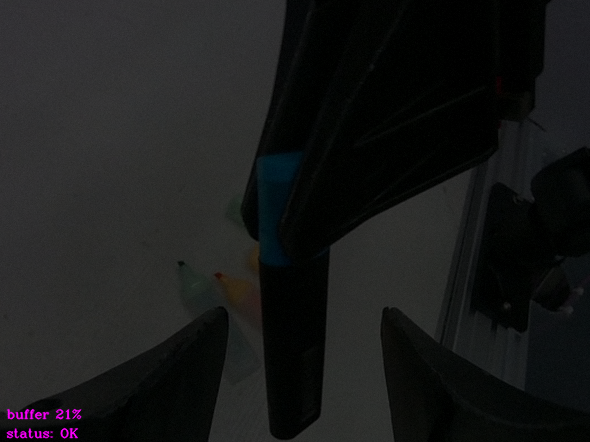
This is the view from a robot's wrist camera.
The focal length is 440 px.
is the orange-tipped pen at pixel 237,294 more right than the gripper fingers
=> No.
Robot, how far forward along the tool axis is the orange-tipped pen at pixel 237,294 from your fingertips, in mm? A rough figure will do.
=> ~118 mm.
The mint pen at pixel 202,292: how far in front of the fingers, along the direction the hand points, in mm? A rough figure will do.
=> ~111 mm.
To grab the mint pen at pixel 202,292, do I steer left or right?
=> Left.
